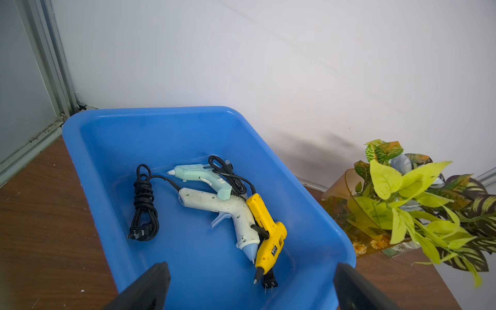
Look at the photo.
<question>How far forward, along the gripper's axis, is the storage box at x=107, y=150 from the tips of the jaws, in mm?</question>
<answer>203 mm.</answer>
<question>How far does the storage box at x=107, y=150 sit to either side of the jaws, in mm?</question>
<answer>Left 230 mm.</answer>
